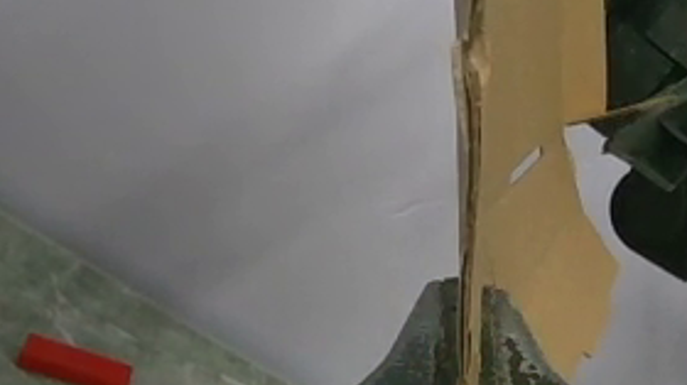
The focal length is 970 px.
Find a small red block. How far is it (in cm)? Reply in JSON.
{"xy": [50, 359], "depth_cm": 76.2}
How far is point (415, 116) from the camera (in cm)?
86.7
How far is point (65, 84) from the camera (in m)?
0.912
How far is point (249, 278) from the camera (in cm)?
93.9
